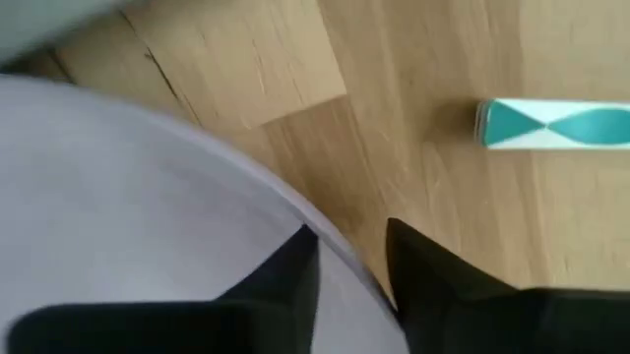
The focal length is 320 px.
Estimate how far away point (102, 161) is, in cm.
11.2
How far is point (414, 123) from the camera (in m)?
0.104
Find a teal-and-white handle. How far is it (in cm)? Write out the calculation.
Pixel: (519, 123)
Edges: (553, 100), (553, 147)
Size in pixels = 147 - 100 = 47 px
Physical size ≈ 1.4 cm
Depth = focal length * physical size / size in pixels = 320 * 1.4 / 47 = 9.5 cm
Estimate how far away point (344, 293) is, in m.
0.126
